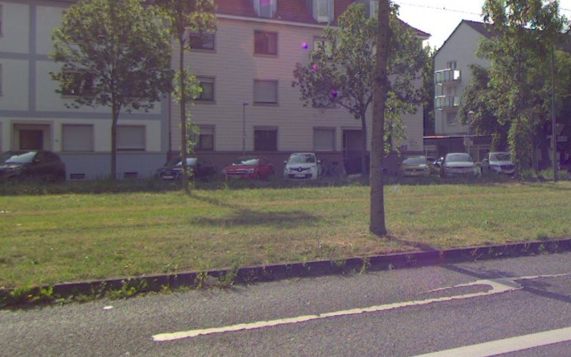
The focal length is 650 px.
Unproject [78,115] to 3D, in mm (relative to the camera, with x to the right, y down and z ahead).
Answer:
(-11480, -3450, 38229)

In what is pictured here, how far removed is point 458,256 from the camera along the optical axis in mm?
8134

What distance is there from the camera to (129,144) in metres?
39.5

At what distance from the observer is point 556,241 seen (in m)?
8.98

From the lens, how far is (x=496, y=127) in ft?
173

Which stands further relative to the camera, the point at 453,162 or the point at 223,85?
the point at 223,85

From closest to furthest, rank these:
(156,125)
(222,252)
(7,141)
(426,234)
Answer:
(222,252) → (426,234) → (7,141) → (156,125)

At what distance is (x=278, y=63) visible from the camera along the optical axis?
42765 mm

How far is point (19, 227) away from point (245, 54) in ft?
105

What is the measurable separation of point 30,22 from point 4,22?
1223 mm

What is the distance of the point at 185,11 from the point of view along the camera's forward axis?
19.6m

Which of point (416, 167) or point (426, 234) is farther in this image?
point (416, 167)

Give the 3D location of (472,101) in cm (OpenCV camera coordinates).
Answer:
(1710, -671, 5758)

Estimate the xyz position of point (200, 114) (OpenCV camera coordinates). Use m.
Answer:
(-5.12, -3.84, 40.88)

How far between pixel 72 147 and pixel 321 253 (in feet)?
108

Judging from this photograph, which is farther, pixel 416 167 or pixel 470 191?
pixel 416 167

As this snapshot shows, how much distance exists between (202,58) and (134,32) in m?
12.2

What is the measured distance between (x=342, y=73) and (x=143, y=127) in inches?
477

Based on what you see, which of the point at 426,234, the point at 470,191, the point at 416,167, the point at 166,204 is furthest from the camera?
the point at 416,167

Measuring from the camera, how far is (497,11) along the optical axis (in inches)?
949

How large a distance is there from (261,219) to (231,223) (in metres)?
0.75

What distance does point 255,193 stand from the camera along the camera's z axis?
1789 centimetres

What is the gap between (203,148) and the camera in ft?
135
